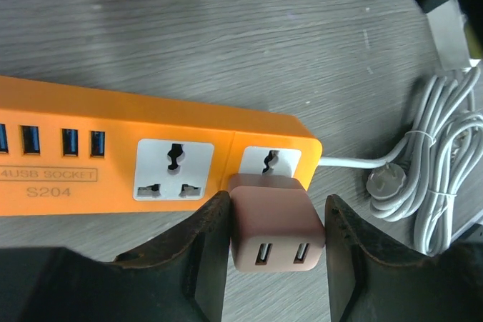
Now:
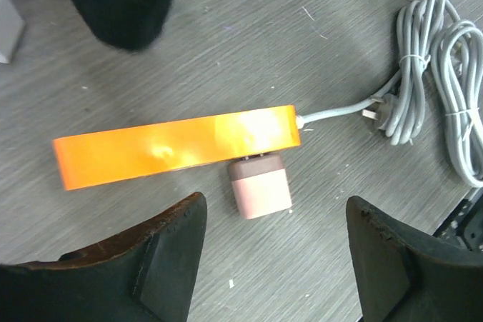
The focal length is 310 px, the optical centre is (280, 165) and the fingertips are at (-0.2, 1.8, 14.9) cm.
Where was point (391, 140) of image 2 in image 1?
[382, 212]
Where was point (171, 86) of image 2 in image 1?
[207, 55]
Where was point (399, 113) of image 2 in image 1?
[405, 197]
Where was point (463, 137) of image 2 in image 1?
[433, 217]
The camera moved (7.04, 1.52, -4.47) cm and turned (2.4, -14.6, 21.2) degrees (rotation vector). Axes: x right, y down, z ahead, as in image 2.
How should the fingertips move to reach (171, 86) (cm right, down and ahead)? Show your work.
Same point in image 1: (207, 55)
Lens distortion: small
With the camera's turn undone = (207, 55) rotated by (-2.4, 14.6, -21.2) degrees = (256, 91)
Shift in x = 256 − 171 = 85 px
Pixels from centre = 256 − 280 = -24 px
Depth = (focal length × move right − pixels from centre × move ahead) ÷ shift = (310 × 7.04 − (-24) × (-4.47)) ÷ 85 = (2182.4 − 107.28) ÷ 85 = 2075.12 ÷ 85 = 24.4 cm
Right of the camera = (x − centre x) × depth ÷ focal length = (171 − 280) × 24.4 ÷ 310 = -8.6 cm
Down from the camera = (y − centre y) × depth ÷ focal length = (86 − 165) × 24.4 ÷ 310 = -6.2 cm
From the fingertips = (right, down, depth) − fingertips = (-8.6, -6.2, 24.4) − (-0.2, 1.8, 14.9) = (-8.4, -8.0, 9.5) cm
If I closed now, would that point be between the fingertips? no
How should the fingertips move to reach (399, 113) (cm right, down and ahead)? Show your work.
Same point in image 1: (405, 197)
Lens distortion: small
With the camera's turn undone = (405, 197) rotated by (-2.4, 14.6, -21.2) degrees = (515, 145)
Shift in x = 515 − 399 = 116 px
Pixels from centre = 515 − 280 = 235 px
Depth = (focal length × move right − pixels from centre × move ahead) ÷ shift = (310 × 7.04 − 235 × (-4.47)) ÷ 116 = (2182.4 − (-1050.45)) ÷ 116 = 3232.85 ÷ 116 = 27.9 cm
Right of the camera = (x − centre x) × depth ÷ focal length = (399 − 280) × 27.9 ÷ 310 = 10.7 cm
Down from the camera = (y − centre y) × depth ÷ focal length = (113 − 165) × 27.9 ÷ 310 = -4.7 cm
From the fingertips = (right, down, depth) − fingertips = (10.7, -4.7, 27.9) − (-0.2, 1.8, 14.9) = (10.9, -6.5, 13.0) cm
If I closed now, would that point be between the fingertips? no
